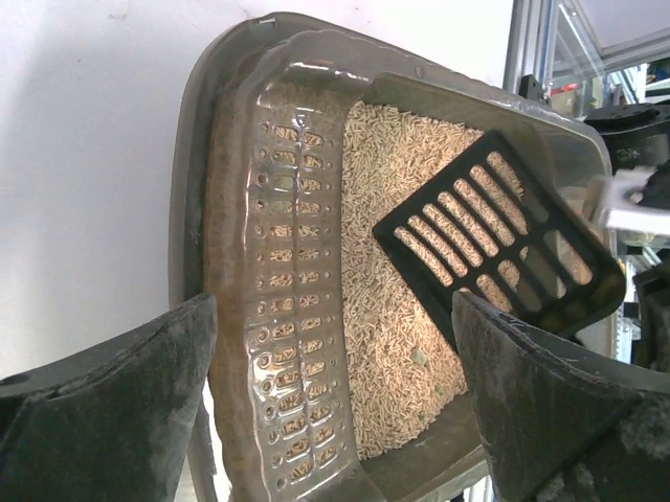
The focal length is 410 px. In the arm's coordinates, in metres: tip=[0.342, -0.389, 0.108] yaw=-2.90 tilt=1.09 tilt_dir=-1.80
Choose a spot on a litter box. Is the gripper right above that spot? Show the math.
Litter box: pixel (283, 72)
Going straight down, the gripper lands at: (295, 298)
Gap right in the image ≈ -0.012 m
Gap up in the image ≈ 0.088 m
Image right, in the arm's axes = (cos(yaw), sin(yaw)) = (cos(-2.90), sin(-2.90)) = (-0.971, -0.239)
Image up, in the arm's axes = (-sin(yaw), cos(yaw)) = (0.239, -0.971)
Move = gap right × image right + gap up × image up = -0.012 × (-0.971, -0.239) + 0.088 × (0.239, -0.971) = (0.033, -0.083) m
Goal = tip + move = (0.342, -0.389) + (0.033, -0.083) = (0.375, -0.472) m
Distance to move = √(0.033² + (-0.083)²) = 0.089 m
Lined up (within 0.02 m)? 0.089 ≥ 0.02, so no
